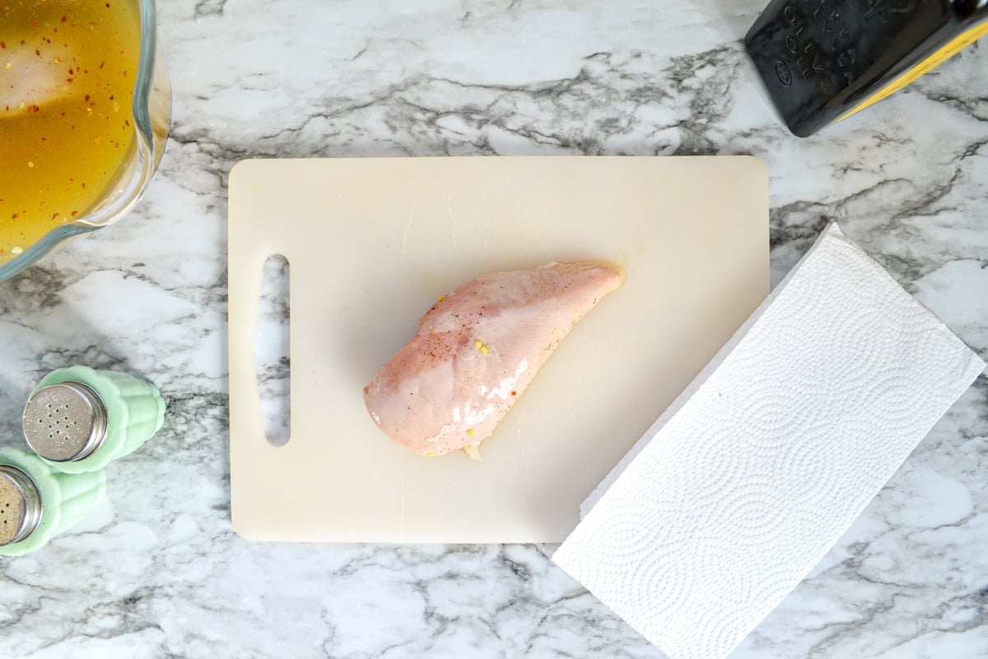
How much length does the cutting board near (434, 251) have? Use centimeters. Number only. 36.6
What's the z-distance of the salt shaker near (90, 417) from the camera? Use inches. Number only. 23.4
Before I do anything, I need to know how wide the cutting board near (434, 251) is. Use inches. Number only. 10.3
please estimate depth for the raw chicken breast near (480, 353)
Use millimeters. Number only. 607
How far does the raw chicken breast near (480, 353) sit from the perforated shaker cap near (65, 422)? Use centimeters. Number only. 25.1
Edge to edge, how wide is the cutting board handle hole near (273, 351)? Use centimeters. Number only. 2.4
